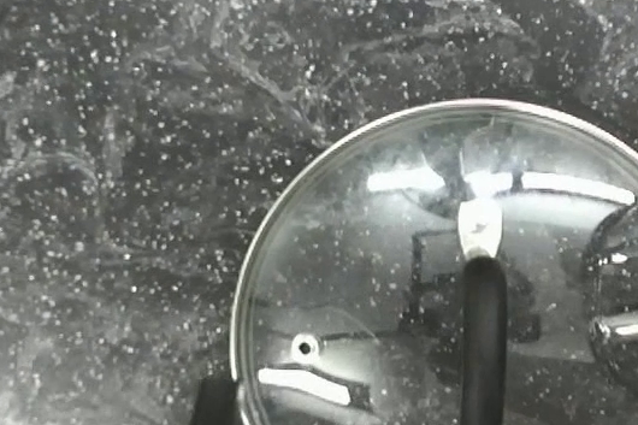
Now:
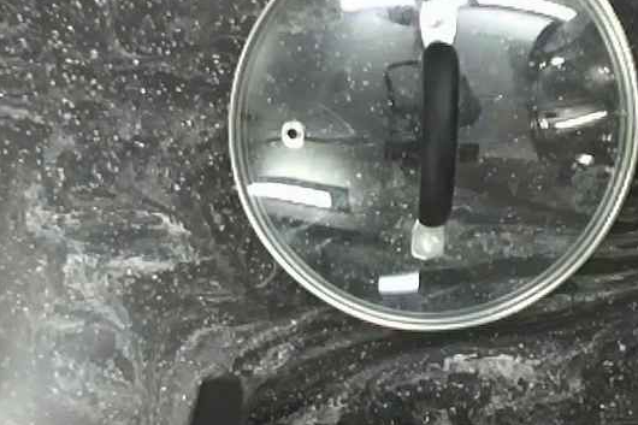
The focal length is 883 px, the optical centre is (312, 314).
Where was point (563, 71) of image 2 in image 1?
[629, 277]
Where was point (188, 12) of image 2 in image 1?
[188, 203]
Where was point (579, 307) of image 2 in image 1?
out of view
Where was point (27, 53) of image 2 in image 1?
[3, 245]
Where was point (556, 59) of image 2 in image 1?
[617, 256]
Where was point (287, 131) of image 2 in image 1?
[299, 345]
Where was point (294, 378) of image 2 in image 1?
out of view
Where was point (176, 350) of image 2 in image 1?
out of view
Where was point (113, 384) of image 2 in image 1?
out of view
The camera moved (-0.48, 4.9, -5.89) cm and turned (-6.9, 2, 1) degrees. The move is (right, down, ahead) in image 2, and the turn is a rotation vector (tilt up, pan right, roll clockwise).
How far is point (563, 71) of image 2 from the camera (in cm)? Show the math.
Match in image 1: (629, 277)
Lens distortion: small
With the camera's turn undone = (629, 277) rotated by (6.9, -2, -1) degrees = (597, 165)
Parallax in y = 165 - 71 = 94 px
Pixels from centre = 165 - 314 = -149 px
Depth = (focal length * move down - pixels from centre * move ahead) / parallax = (883 * 4.9 - (-149) * (-5.89)) / 94 = (4326.7 - 877.61) / 94 = 3449.09 / 94 = 36.7 cm
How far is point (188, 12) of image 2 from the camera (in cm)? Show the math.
Match in image 1: (188, 203)
Lens distortion: small
With the camera's turn undone = (188, 203) rotated by (6.9, -2, -1) degrees = (150, 94)
Parallax in y = 94 - 12 = 82 px
Pixels from centre = 94 - 314 = -220 px
Depth = (focal length * move down - pixels from centre * move ahead) / parallax = (883 * 4.9 - (-220) * (-5.89)) / 82 = (4326.7 - 1295.8) / 82 = 3030.9 / 82 = 37.0 cm
